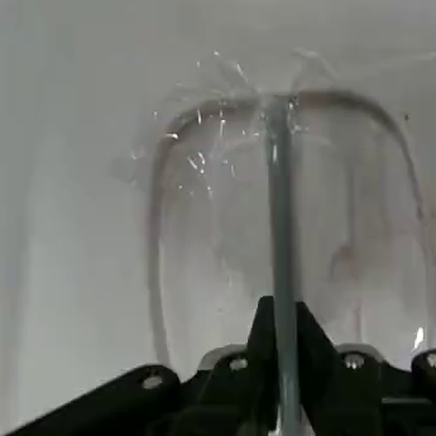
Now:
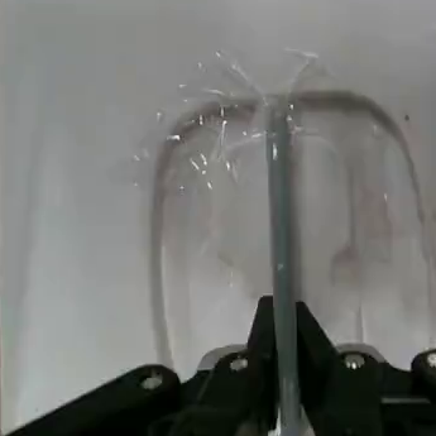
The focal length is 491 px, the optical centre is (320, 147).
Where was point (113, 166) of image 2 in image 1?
[119, 219]
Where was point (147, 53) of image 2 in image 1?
[155, 106]
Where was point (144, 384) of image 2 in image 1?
on the gripper
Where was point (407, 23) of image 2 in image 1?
[422, 85]
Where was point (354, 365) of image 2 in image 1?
on the gripper
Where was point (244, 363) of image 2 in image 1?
on the gripper
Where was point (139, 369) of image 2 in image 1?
on the gripper
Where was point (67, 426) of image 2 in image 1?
on the gripper
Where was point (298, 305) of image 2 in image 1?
on the gripper
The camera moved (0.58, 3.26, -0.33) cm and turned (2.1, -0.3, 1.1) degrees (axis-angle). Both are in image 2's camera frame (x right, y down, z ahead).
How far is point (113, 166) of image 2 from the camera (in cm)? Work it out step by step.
Match in image 1: (119, 219)
Lens distortion: small
With the camera's turn undone = (119, 219) rotated by (-2.1, 0.3, -1.1) degrees = (122, 241)
Shift in y = 241 - 166 = 75 px
Pixels from centre = 241 - 147 = 94 px
Depth = (focal length * move down - pixels from centre * move ahead) / shift = (491 * 3.26 - 94 * (-0.33)) / 75 = (1600.66 - (-31.02)) / 75 = 1631.68 / 75 = 21.8 cm
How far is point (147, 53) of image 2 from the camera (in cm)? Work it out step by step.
Match in image 1: (155, 106)
Lens distortion: small
With the camera's turn undone = (155, 106) rotated by (-2.1, 0.3, -1.1) degrees = (158, 127)
Shift in y = 127 - 53 = 74 px
Pixels from centre = 127 - 147 = -20 px
Depth = (focal length * move down - pixels from centre * move ahead) / shift = (491 * 3.26 - (-20) * (-0.33)) / 74 = (1600.66 - 6.6) / 74 = 1594.06 / 74 = 21.5 cm
